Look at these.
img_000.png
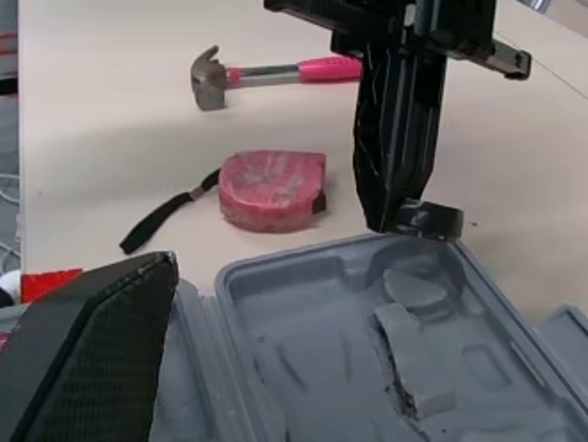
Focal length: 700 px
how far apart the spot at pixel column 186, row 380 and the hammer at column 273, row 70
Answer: roughly 283 mm
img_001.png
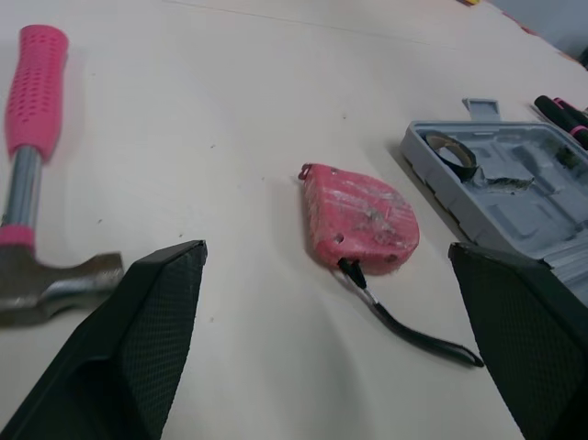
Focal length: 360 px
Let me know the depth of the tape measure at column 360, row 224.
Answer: Its depth is about 169 mm.
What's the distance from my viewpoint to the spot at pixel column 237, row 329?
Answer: Roughly 134 mm.
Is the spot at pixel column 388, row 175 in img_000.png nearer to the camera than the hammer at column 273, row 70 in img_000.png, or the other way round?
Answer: That would be the spot at pixel column 388, row 175 in img_000.png.
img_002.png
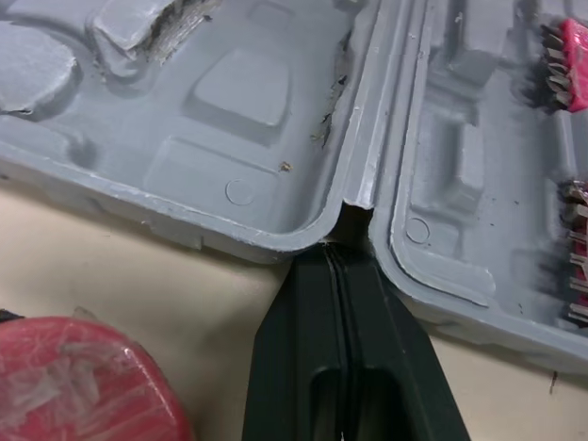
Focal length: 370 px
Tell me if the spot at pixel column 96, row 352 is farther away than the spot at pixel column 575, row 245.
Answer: no
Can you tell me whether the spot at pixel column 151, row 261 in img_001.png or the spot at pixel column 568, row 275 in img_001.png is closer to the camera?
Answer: The closer one is the spot at pixel column 151, row 261 in img_001.png.
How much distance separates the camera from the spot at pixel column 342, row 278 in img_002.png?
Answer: The camera is 74 mm from the spot at pixel column 342, row 278 in img_002.png.
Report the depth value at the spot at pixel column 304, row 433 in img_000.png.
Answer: It's roughly 251 mm from the lens.
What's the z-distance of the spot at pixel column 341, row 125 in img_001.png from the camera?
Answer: Maybe 247 mm.
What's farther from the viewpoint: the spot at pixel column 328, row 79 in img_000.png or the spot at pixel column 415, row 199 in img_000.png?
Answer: The spot at pixel column 328, row 79 in img_000.png is farther.
